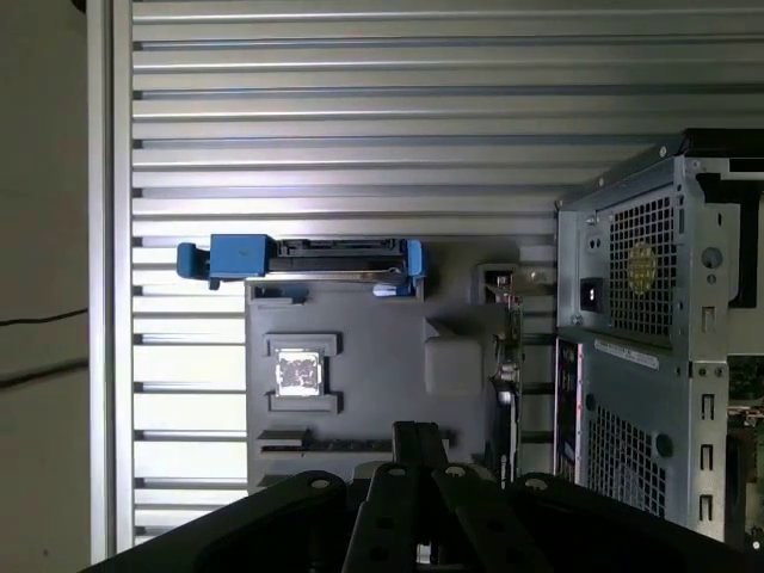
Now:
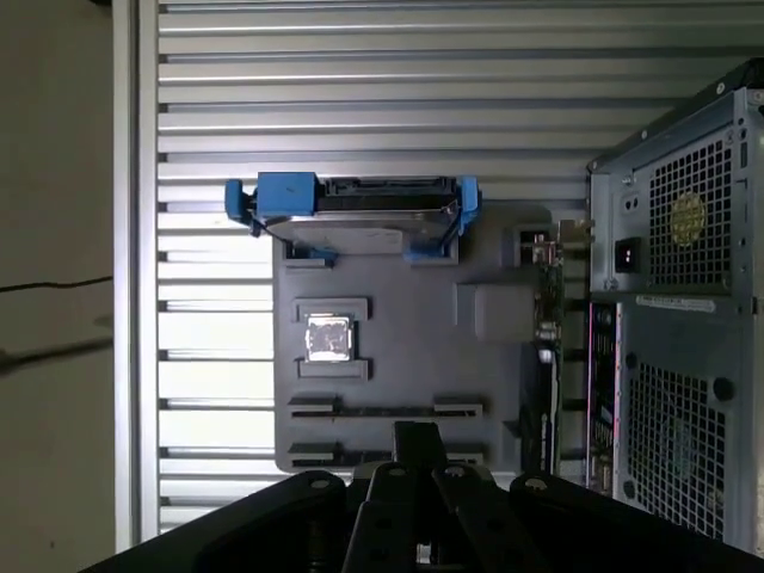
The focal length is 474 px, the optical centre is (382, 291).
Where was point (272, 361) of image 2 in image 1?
[245, 393]
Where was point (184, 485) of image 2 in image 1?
[158, 515]
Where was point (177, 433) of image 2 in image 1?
[152, 464]
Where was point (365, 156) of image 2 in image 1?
[341, 192]
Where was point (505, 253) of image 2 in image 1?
[472, 290]
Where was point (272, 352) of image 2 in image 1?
[245, 385]
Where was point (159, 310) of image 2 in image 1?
[134, 344]
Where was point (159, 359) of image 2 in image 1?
[134, 391]
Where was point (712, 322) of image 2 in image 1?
[655, 379]
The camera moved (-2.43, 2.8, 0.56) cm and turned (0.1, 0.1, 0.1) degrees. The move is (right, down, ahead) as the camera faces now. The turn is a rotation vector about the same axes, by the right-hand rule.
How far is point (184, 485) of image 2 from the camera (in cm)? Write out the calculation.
Same point in image 1: (158, 515)
Lens distortion: small
Corrected for the turn = (158, 515) rotated by (-0.1, -0.1, -0.1) degrees = (157, 517)
Parallax in y = 517 − 485 = 32 px
Pixels from centre = 517 − 291 = 226 px
Depth = (focal length × move down − pixels from centre × move ahead) / parallax = (474 × 2.8 − 226 × 0.56) / 32 = (1327.2 − 126.56) / 32 = 1200.64 / 32 = 37.5 cm
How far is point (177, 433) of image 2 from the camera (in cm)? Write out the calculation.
Same point in image 1: (152, 464)
Lens distortion: small
Corrected for the turn = (152, 464) rotated by (-0.1, -0.1, -0.1) degrees = (151, 465)
Parallax in y = 465 − 433 = 32 px
Pixels from centre = 465 − 291 = 174 px
Depth = (focal length × move down − pixels from centre × move ahead) / parallax = (474 × 2.8 − 174 × 0.56) / 32 = (1327.2 − 97.44) / 32 = 1229.76 / 32 = 38.4 cm
